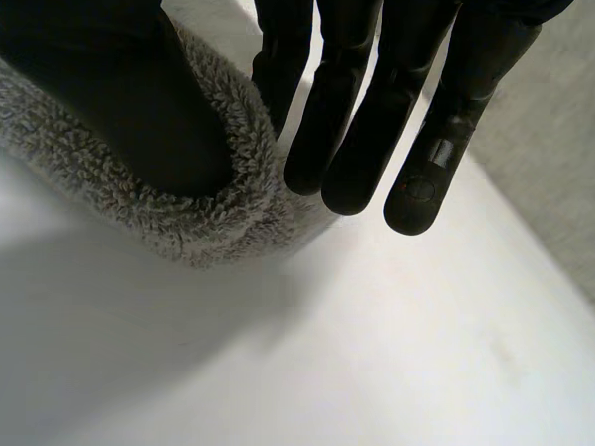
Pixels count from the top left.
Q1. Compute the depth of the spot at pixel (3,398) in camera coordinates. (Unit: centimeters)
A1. 10.3 cm

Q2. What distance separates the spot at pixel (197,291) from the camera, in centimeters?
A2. 15.9 cm

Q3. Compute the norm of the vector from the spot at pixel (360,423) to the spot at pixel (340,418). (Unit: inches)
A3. 0.5 in

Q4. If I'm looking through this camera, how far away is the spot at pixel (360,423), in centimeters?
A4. 17.6 cm

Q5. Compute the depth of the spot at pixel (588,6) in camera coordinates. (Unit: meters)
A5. 0.520 m

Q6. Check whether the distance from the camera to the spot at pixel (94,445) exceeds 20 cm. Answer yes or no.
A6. no

